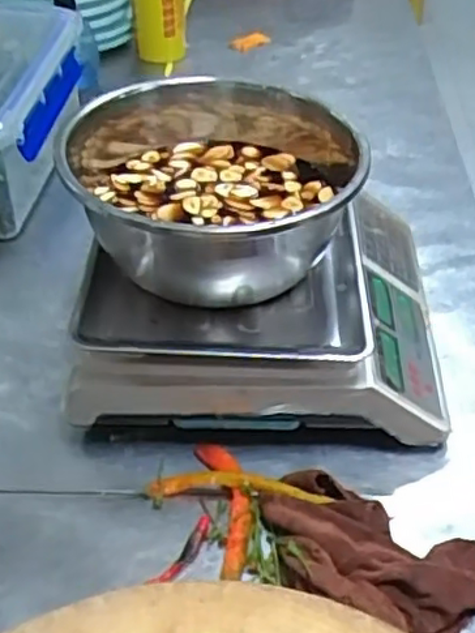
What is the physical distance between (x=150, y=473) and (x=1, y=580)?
0.144m

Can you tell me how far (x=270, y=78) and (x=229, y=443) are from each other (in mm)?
956

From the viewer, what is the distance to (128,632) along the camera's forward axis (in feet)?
1.409

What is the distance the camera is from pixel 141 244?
0.628 m

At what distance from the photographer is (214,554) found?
58.6 centimetres

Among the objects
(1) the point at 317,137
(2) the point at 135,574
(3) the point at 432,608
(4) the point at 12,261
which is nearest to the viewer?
(3) the point at 432,608

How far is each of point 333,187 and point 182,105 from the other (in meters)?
0.197

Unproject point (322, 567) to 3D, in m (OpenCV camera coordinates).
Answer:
(0.061, 0.180, 0.533)

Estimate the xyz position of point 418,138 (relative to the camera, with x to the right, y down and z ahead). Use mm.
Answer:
(282, -275, 1184)

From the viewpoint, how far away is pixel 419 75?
53.94 inches

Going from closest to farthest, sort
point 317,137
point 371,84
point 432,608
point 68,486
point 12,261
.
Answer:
point 432,608 < point 68,486 < point 317,137 < point 12,261 < point 371,84

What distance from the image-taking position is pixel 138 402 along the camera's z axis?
64.2cm

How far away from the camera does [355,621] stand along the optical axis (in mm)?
429

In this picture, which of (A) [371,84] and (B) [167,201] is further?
(A) [371,84]

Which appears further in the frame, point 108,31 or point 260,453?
point 108,31

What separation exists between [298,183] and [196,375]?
0.214 meters

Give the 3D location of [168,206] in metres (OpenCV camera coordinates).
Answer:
(-0.059, -0.095, 0.682)

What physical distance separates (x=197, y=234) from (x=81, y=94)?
80.6 centimetres

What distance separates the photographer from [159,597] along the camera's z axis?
1.454 feet

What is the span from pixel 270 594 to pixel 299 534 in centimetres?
12.2

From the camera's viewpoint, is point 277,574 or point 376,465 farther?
point 376,465

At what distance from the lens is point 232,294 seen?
63.3 cm

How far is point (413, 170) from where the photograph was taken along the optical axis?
111.0 centimetres
